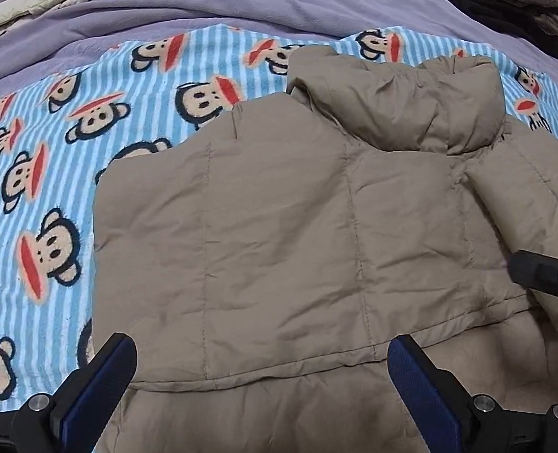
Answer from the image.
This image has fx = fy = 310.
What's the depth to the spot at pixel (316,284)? 192 millimetres from the camera.
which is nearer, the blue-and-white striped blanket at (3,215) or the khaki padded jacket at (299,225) The khaki padded jacket is in front.
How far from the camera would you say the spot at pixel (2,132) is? Depth: 296 millimetres.
